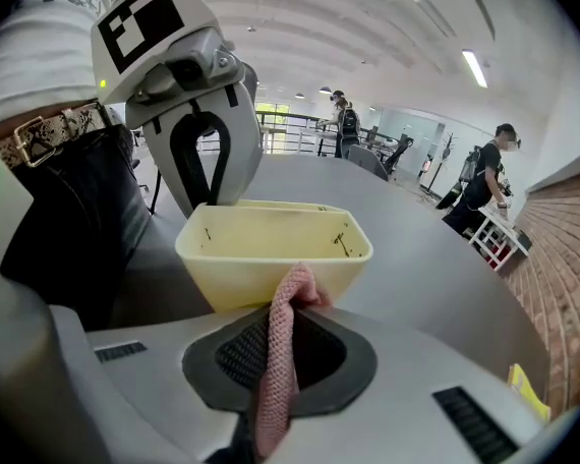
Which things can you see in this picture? There is a pale yellow container with dark marks, a pink cloth, two grippers, a grey table, a person with a patterned belt, other people in the background and a brick wall.
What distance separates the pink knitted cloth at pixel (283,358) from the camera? 75 mm
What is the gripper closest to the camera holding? It is holding a pink knitted cloth between its dark jaws.
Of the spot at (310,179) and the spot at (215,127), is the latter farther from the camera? no
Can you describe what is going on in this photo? In a bright, white-ceilinged room, a gripper in the foreground holds a piece of cloth in front of a pale yellow container on a grey table, with another gripper behind it and people working in the background.
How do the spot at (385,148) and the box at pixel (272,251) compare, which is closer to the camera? the box at pixel (272,251)
